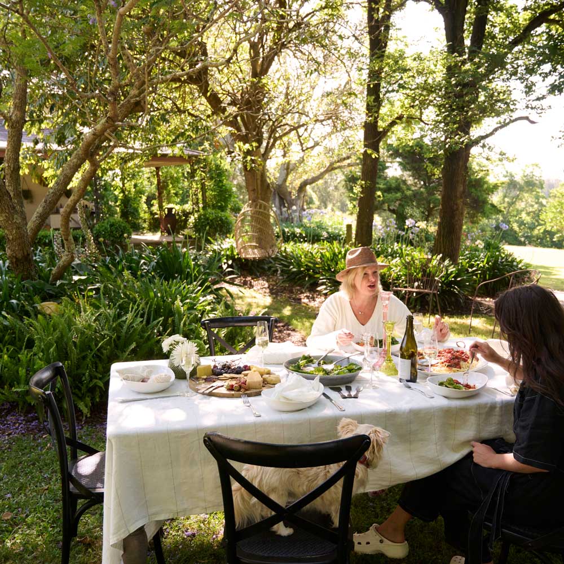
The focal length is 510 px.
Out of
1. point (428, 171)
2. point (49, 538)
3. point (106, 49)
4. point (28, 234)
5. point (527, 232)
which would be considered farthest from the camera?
point (527, 232)

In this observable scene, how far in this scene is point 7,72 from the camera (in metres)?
7.55

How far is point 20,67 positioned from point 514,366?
6.26 meters

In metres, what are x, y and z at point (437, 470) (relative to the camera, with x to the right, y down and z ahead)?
(0.73, 0.88, 2.37)

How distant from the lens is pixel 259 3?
16.9 ft

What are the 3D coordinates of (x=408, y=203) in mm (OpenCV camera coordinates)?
(5939, -3664, 23812)

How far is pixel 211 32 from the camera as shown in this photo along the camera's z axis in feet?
37.1

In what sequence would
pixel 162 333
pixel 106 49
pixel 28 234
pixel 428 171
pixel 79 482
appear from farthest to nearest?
pixel 428 171
pixel 28 234
pixel 162 333
pixel 106 49
pixel 79 482

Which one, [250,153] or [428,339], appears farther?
[250,153]

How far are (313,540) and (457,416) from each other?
0.86m

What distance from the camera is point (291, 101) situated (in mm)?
11633

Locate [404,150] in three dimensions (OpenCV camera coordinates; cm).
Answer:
(556, -597, 2300)

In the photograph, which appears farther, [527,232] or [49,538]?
[527,232]

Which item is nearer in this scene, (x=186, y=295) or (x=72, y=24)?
(x=72, y=24)

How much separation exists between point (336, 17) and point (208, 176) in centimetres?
893

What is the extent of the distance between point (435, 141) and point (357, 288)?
646 cm

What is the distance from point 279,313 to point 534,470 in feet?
21.8

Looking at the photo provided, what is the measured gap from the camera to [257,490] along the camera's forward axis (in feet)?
6.07

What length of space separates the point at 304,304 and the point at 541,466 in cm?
749

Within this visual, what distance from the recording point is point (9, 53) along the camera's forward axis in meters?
5.63

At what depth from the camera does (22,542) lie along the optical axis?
9.52ft

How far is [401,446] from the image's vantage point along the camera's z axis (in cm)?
232

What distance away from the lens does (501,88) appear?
27.3 ft
